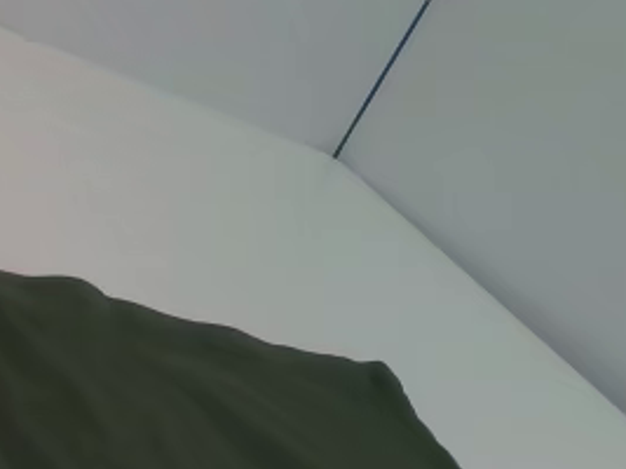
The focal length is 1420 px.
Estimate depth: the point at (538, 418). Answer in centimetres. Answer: About 88.4 cm.
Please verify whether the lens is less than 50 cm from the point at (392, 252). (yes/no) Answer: No.
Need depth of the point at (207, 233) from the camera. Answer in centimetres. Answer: About 86.2 cm.
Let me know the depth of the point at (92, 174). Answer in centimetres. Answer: About 84.4 cm.
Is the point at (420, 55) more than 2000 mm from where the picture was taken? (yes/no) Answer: No.
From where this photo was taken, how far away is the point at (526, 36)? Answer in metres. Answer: About 1.171 m.
